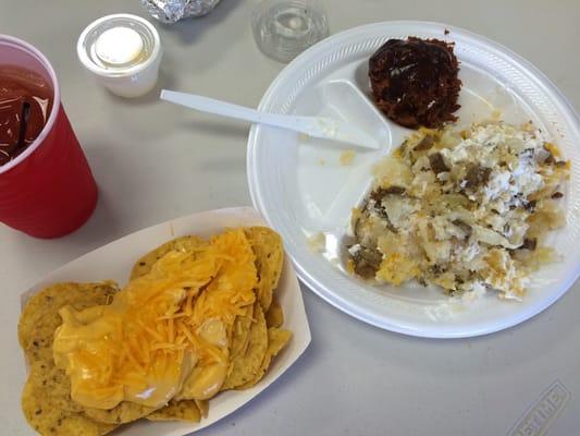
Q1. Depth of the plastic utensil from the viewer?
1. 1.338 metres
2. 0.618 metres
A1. 2

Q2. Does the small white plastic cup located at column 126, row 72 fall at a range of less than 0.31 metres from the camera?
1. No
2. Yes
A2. 1

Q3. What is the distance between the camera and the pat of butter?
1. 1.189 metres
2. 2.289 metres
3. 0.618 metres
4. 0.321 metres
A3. 3

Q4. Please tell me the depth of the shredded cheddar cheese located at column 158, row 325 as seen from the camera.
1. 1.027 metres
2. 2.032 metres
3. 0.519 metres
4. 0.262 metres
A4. 3

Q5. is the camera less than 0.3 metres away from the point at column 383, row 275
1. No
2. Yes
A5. 1

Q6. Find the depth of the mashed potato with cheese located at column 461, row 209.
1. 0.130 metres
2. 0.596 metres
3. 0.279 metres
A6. 2

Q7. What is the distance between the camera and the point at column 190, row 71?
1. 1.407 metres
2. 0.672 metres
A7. 2

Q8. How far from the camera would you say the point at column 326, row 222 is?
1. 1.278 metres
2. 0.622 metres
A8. 2

